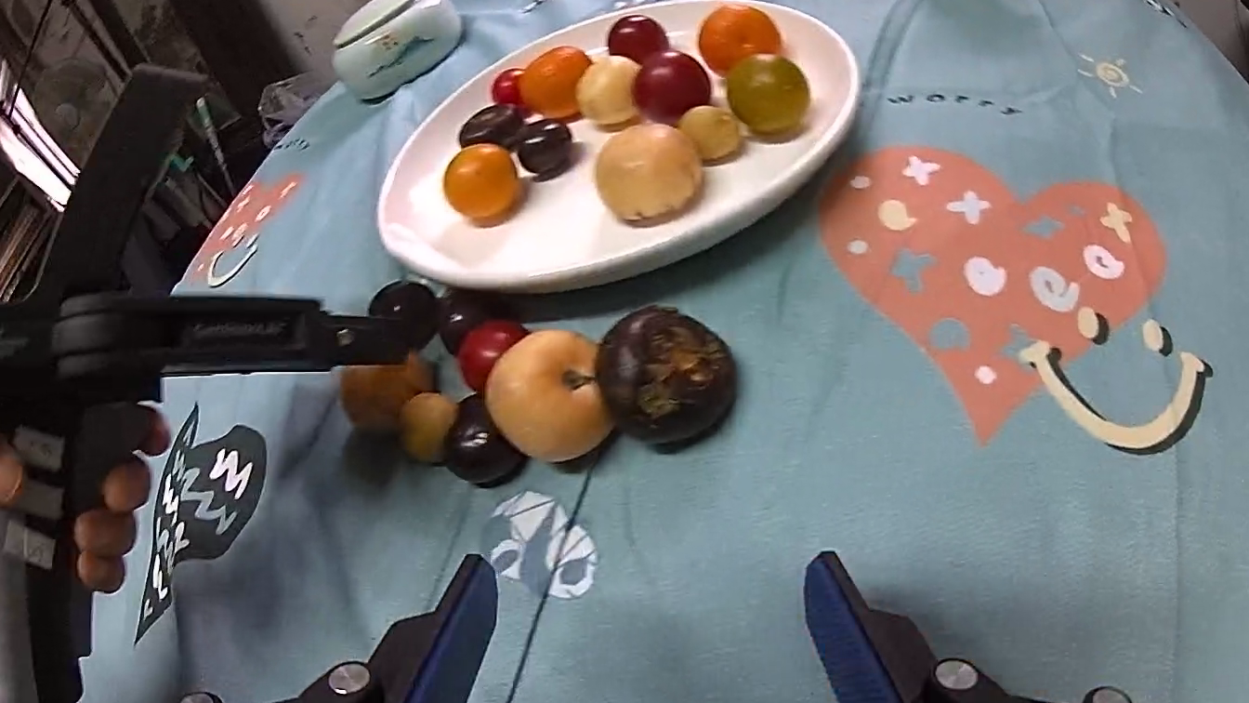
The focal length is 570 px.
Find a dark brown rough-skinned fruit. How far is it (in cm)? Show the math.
Position in the image: (669, 378)
Edge pixels: (635, 312), (698, 437)
Size in the image = sqrt((698 - 635)^2 + (437 - 312)^2) = 140 px
Real size ≈ 4.4 cm
Depth = focal length * real size / size in the image = 570 * 4.4 / 140 = 17.9 cm
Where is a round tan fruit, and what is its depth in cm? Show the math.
Position in the image: (545, 404)
Edge pixels: (533, 332), (559, 461)
Size in the image = sqrt((559 - 533)^2 + (461 - 332)^2) = 132 px
Real size ≈ 4.2 cm
Depth = focal length * real size / size in the image = 570 * 4.2 / 132 = 18.1 cm
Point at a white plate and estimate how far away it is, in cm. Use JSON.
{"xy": [560, 240], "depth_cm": 24.5}
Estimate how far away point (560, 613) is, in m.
0.172
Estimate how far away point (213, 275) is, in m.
0.378
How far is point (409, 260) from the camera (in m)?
0.225
